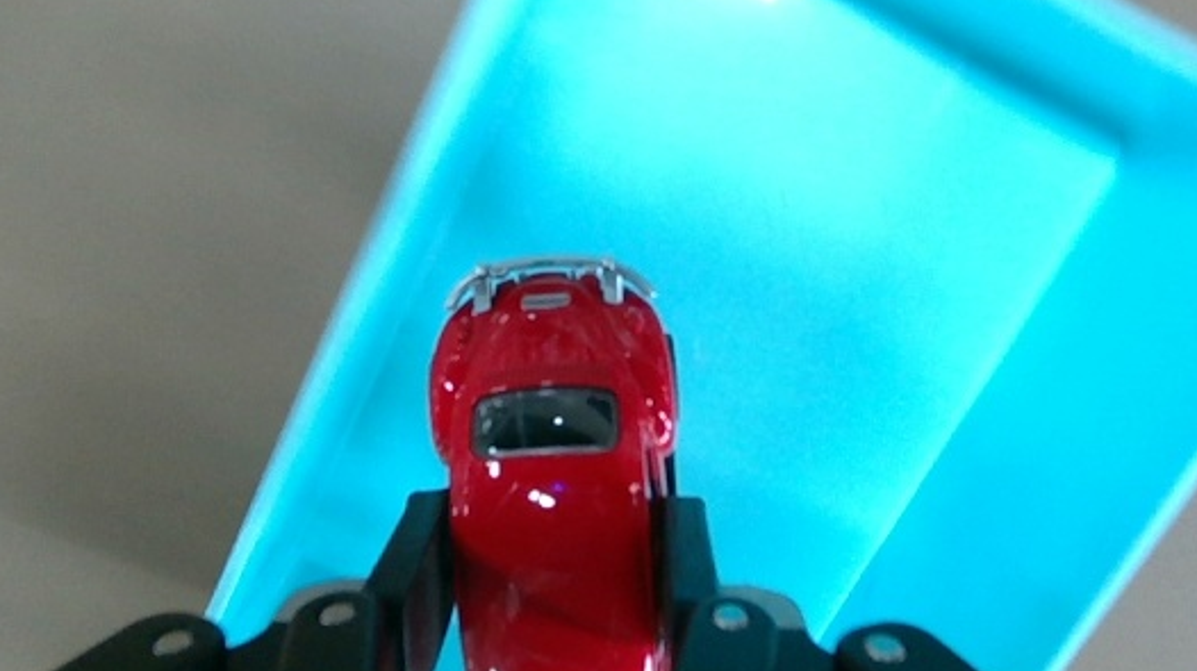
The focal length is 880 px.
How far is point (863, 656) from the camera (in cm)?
10.7
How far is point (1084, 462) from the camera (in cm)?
28.3
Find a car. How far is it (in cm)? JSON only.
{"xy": [551, 360], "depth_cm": 15.3}
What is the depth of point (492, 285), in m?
0.17
